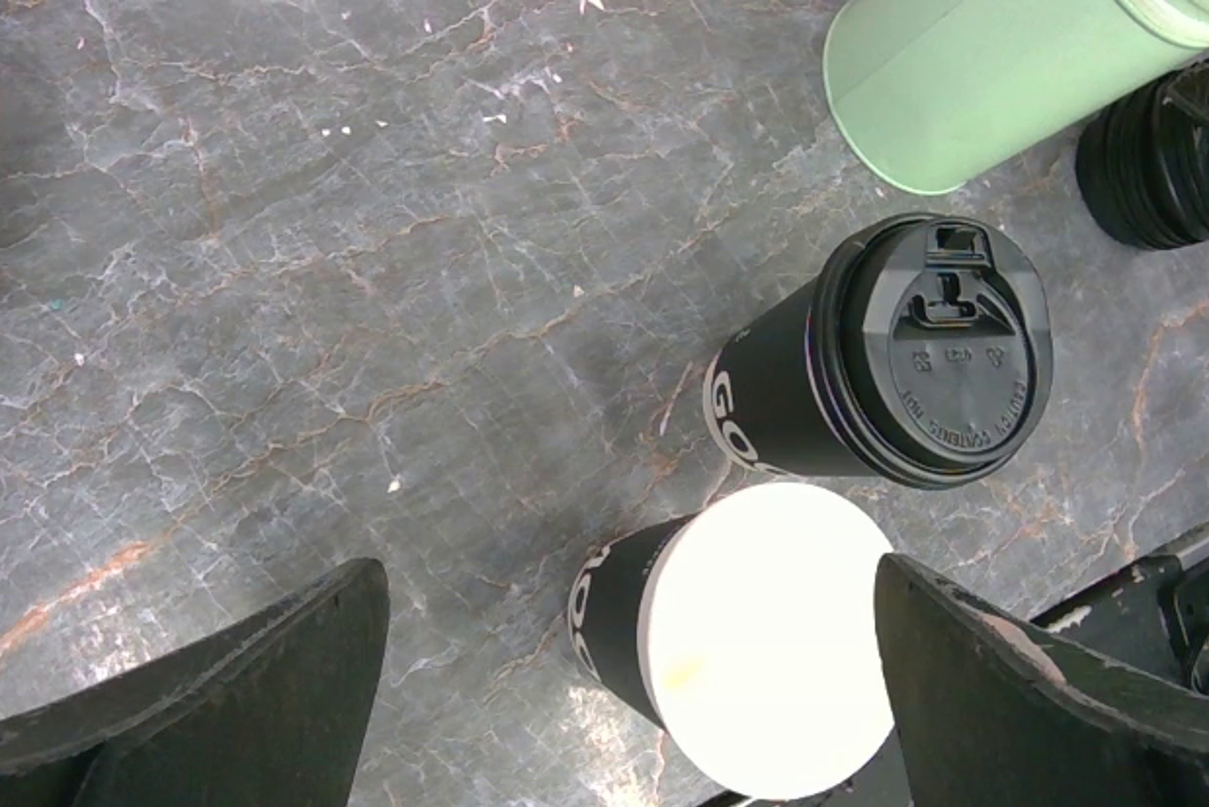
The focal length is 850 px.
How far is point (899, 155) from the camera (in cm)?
39.4
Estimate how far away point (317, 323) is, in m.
0.300
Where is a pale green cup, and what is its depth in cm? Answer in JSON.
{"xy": [961, 77], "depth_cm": 34.2}
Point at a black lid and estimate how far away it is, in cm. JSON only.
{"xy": [944, 317], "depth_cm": 26.3}
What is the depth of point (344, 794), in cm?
12.6
